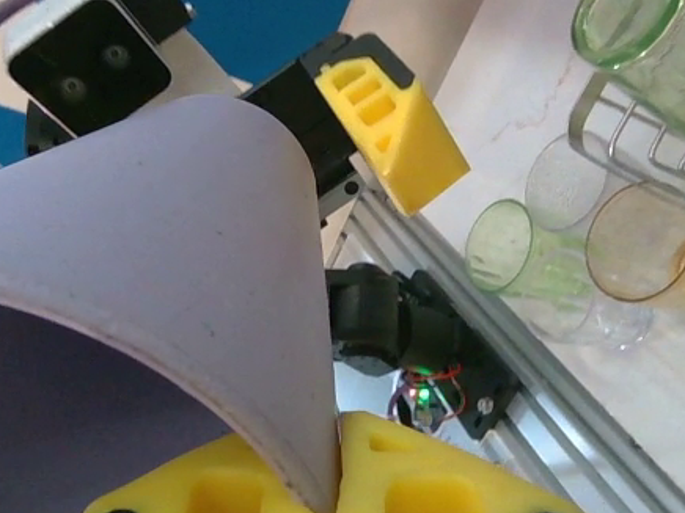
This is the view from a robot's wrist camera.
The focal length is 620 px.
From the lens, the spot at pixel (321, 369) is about 9.1 centimetres away.
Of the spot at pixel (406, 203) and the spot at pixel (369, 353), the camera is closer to the spot at pixel (406, 203).
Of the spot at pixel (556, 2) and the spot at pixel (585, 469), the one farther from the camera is the spot at pixel (556, 2).
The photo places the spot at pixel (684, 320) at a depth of 41.2 centimetres.
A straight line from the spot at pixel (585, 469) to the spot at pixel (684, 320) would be 12.8 centimetres long.
